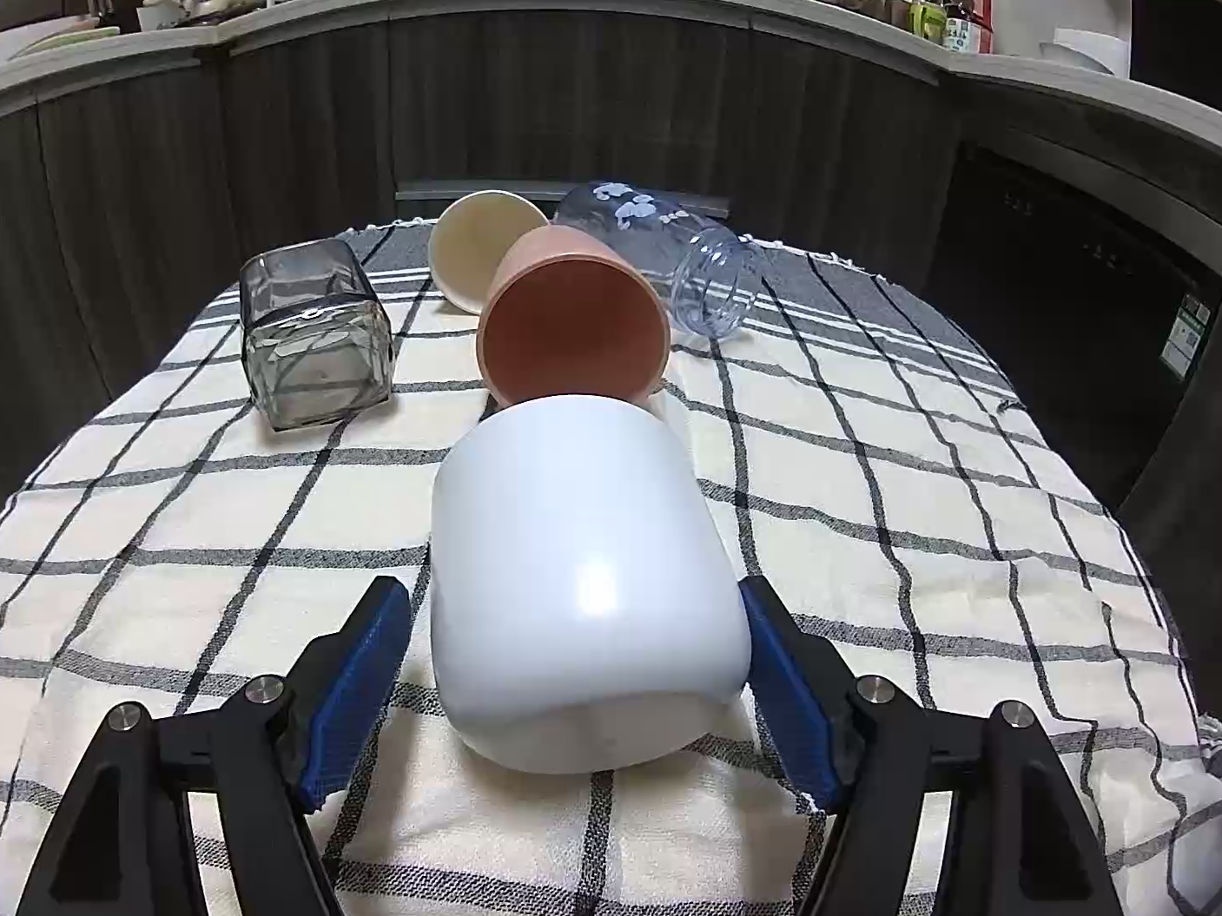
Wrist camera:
Input: Let's figure out how wide the white cup at (586, 614) is. Give it in centimeters. Leave out the unit.
Output: 5.9
Input: If I'm looking through this camera, how far away is the checked cloth (centimeters)? Leave out the unit.
Output: 21.1
Input: Estimate depth: the pink cup at (572, 319). Give it in centimeters. Leave out the unit.
Output: 22.5
